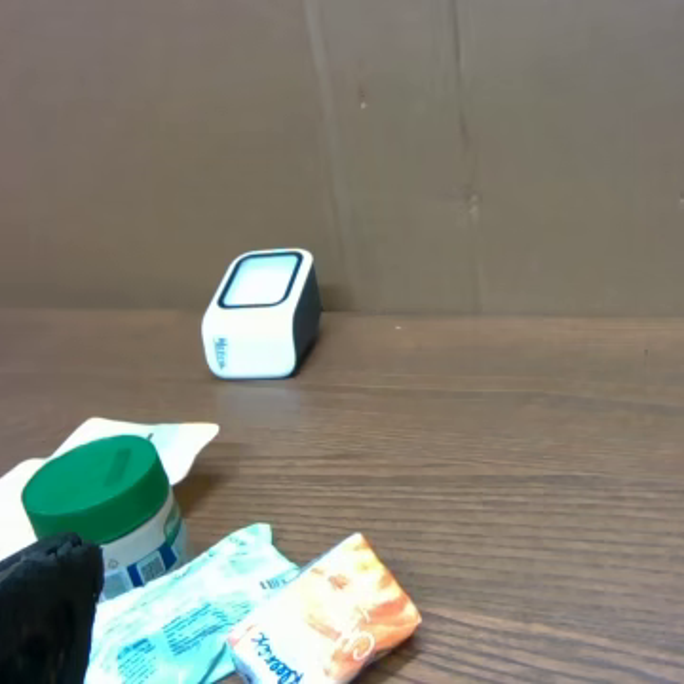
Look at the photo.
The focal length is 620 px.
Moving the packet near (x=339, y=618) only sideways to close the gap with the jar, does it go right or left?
left
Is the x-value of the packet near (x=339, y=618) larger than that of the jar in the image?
yes
